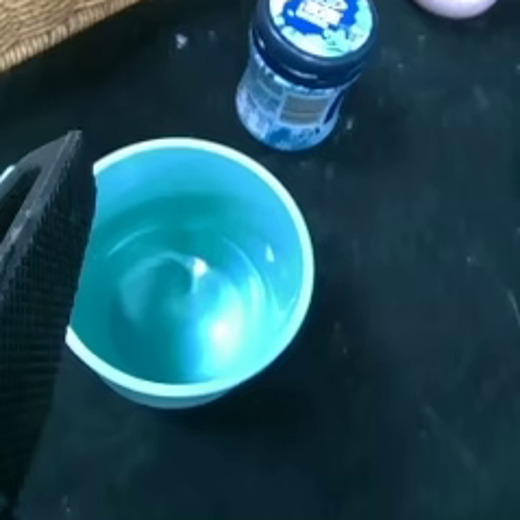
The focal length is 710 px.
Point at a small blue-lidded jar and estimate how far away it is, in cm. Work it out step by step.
Location: (316, 16)
Endpoints: (251, 31), (352, 82)
Span in pixels = √((352 - 251)² + (82 - 31)²) = 113 px
Actual span ≈ 4.4 cm
Distance from the camera = focal length · actual span / span in pixels = 710 · 4.4 / 113 = 27.6 cm
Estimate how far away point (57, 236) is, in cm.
9.9
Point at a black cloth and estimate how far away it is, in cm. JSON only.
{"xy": [471, 418], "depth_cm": 29.6}
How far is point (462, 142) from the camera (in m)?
0.349
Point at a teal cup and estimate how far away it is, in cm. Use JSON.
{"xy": [194, 288], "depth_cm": 29.2}
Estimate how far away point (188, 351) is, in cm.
28.5
